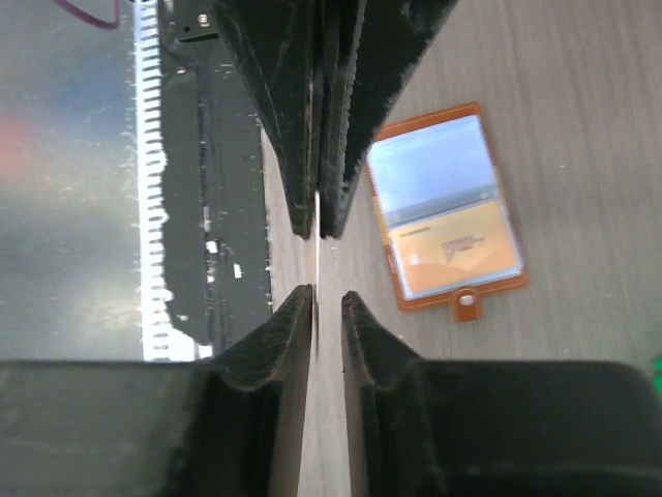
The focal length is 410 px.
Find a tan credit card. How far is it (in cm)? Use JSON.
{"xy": [456, 247], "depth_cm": 32.3}
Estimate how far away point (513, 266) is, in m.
0.313
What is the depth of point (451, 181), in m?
0.328
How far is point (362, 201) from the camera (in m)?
0.349
